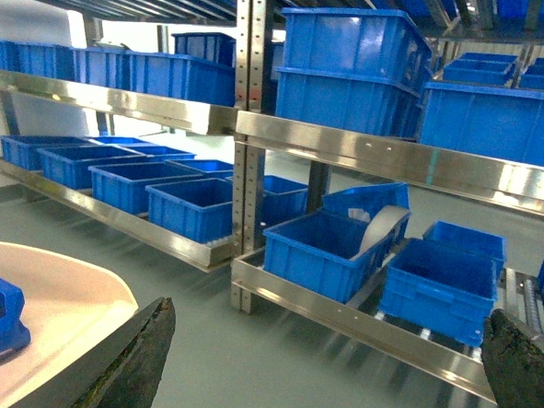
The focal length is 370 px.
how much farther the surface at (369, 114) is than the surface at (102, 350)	0.92 meters
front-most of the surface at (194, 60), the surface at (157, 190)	the surface at (194, 60)
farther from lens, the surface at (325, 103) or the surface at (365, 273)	the surface at (365, 273)
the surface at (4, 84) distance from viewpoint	2.14 meters
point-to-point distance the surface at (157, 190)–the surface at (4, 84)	1.21 meters
